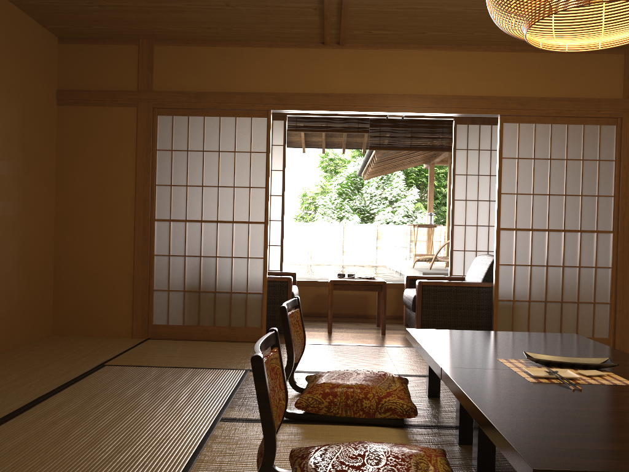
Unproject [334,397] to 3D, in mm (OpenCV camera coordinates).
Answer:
(94, 710, 2572)

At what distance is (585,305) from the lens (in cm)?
733

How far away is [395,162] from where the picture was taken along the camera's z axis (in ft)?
31.3

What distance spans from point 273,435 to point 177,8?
11.2ft

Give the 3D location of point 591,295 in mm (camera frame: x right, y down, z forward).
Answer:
(3835, 669, 7530)

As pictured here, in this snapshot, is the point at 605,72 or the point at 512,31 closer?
the point at 512,31

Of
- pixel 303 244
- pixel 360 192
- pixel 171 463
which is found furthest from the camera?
pixel 360 192

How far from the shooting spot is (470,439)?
234cm

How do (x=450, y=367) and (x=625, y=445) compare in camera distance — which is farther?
(x=450, y=367)

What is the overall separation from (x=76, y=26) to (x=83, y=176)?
3.89 feet

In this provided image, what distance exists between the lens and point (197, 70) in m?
4.54

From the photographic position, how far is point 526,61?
4.48 meters

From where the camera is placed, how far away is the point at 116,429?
2.42 metres

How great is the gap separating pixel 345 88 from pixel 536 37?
227cm

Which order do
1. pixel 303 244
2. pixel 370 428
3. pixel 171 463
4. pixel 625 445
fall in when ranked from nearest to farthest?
pixel 625 445
pixel 171 463
pixel 370 428
pixel 303 244

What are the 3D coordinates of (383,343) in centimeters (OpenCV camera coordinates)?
(59, 82, 466)

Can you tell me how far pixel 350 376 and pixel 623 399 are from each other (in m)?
1.32

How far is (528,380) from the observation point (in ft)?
6.75

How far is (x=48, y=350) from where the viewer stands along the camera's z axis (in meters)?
4.03

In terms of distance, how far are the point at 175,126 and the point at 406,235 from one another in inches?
234

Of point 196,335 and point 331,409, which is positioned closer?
point 331,409

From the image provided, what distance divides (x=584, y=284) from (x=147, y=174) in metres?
6.27

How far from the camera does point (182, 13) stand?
157 inches
